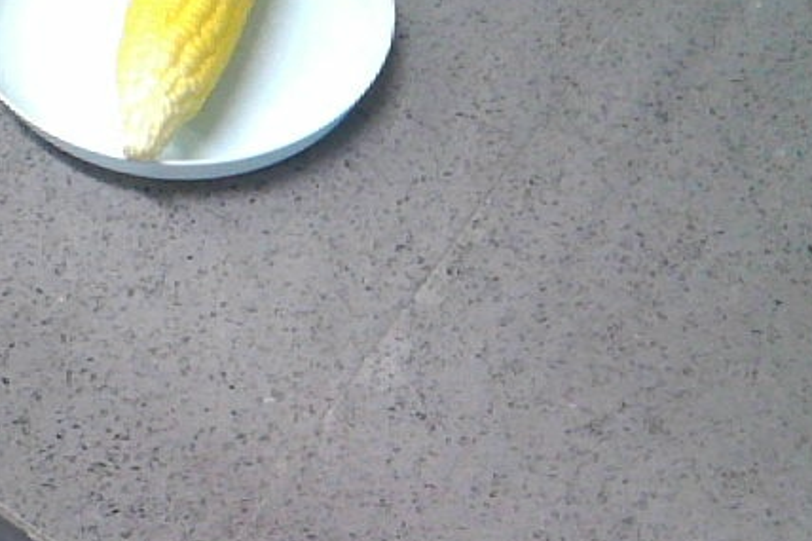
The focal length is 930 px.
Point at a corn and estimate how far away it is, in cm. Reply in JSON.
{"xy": [184, 23], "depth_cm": 35.7}
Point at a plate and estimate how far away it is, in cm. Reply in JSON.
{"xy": [42, 35], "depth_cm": 40.9}
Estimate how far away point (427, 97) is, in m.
0.41
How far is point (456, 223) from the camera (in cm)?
38.2
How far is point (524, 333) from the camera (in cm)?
36.0
